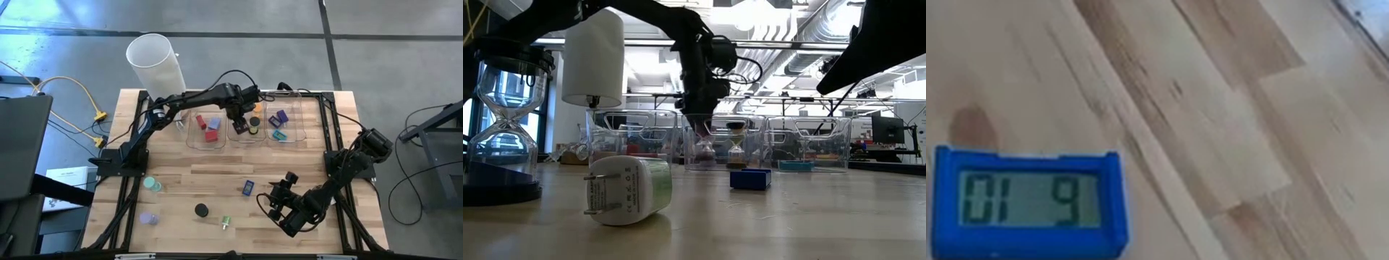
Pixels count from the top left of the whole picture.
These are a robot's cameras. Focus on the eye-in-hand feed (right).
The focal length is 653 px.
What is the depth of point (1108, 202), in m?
0.216
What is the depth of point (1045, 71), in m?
0.257
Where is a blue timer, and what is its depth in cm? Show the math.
Location: (1027, 204)
Opposite edges: (930, 203), (1126, 203)
Apparent span = 1126 - 930 = 196 px
True span: about 6.2 cm
Distance from the camera = focal length * true span / apparent span = 653 * 6.2 / 196 = 20.7 cm
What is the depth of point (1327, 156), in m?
0.269
